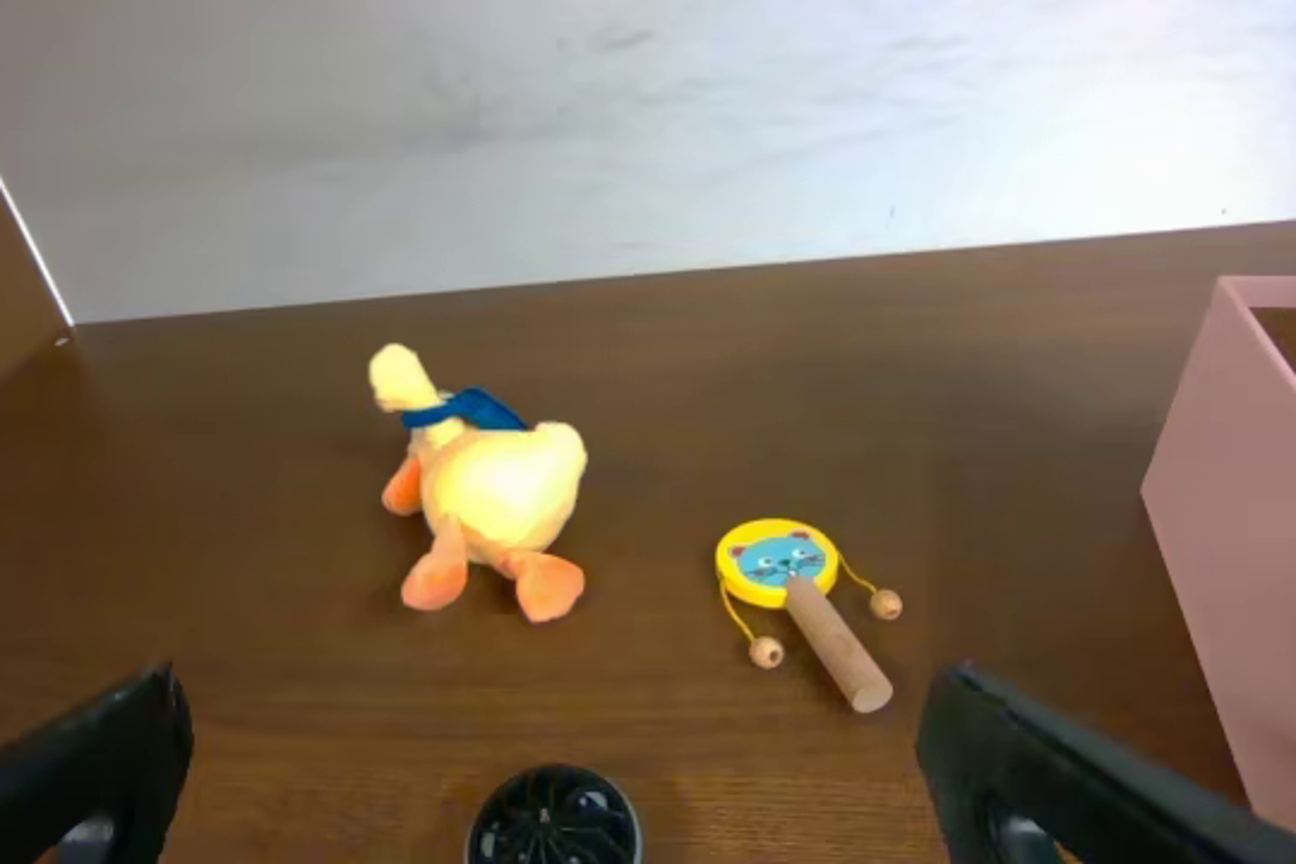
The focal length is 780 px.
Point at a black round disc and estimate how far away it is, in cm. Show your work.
Pixel: (553, 819)
Edge pixels: (478, 814), (634, 814)
Size in pixels = 634 − 478 = 156 px
Real size ≈ 4.8 cm
Depth = focal length × real size ÷ size in pixels = 780 × 4.8 ÷ 156 = 24.0 cm
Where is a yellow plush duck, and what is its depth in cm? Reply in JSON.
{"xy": [490, 478], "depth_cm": 33.5}
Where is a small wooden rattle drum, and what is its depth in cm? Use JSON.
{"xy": [778, 555], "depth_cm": 32.9}
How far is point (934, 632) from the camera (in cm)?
29.9
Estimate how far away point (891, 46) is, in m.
0.515
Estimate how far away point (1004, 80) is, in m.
0.517
